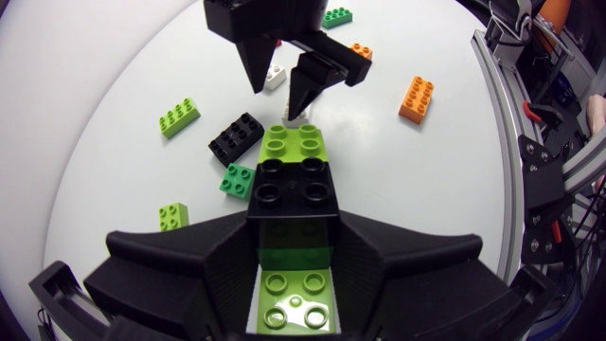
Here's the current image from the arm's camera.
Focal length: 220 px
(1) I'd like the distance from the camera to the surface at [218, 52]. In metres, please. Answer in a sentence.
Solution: From the viewpoint of this photo, the surface at [218, 52] is 0.373 m away.
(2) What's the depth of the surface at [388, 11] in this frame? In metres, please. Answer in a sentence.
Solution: The photo places the surface at [388, 11] at a depth of 0.364 m.
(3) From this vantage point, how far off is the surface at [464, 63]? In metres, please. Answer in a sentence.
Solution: Looking through the camera, the surface at [464, 63] is about 0.289 m away.
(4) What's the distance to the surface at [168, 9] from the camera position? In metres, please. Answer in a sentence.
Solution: Measured from the camera, the surface at [168, 9] is 0.468 m away.
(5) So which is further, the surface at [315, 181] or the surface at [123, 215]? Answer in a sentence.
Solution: In terms of distance to the camera, between the surface at [315, 181] and the surface at [123, 215] the larger belongs to the surface at [123, 215].
